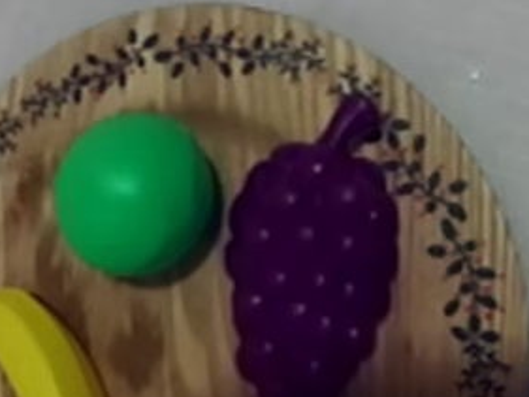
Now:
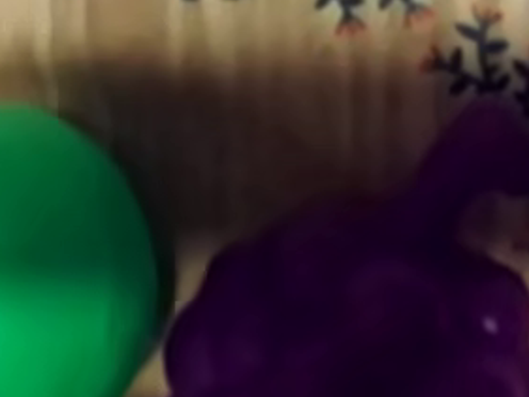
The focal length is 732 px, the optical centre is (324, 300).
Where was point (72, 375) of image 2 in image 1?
[172, 206]
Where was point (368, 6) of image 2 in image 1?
[301, 70]
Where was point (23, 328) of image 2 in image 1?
[154, 183]
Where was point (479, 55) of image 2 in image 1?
[349, 84]
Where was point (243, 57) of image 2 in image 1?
[251, 100]
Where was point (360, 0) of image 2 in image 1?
[298, 68]
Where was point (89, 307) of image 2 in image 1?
[181, 180]
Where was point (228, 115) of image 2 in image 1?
[245, 126]
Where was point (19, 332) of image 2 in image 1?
[152, 184]
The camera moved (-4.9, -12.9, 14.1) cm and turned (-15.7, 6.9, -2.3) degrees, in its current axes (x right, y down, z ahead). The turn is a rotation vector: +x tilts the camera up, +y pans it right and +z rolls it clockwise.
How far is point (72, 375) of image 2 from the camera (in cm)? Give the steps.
Same point in image 1: (172, 206)
Lens distortion: too large to triangulate
Depth ≈ 11.7 cm
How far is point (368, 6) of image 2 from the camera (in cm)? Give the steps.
Same point in image 1: (301, 70)
Lens distortion: too large to triangulate
Depth ≈ 13.5 cm
